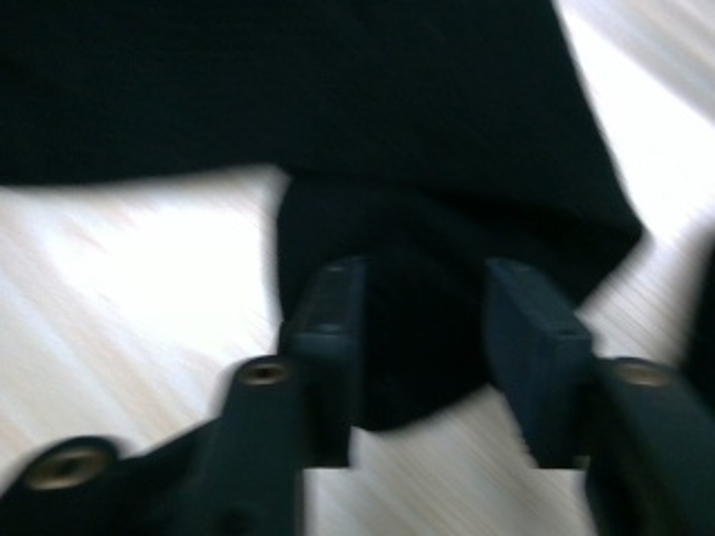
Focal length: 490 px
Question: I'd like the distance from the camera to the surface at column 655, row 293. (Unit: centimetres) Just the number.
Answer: 11.6

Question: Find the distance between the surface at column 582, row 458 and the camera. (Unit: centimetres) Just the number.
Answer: 7.1

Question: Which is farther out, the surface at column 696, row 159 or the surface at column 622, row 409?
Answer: surface at column 696, row 159

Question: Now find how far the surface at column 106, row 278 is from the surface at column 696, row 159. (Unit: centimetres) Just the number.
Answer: 15.9

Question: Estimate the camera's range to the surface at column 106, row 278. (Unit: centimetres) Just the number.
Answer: 13.8

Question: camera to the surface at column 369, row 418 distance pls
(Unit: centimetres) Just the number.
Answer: 11.6

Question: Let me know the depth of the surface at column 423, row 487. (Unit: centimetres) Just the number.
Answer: 12.2

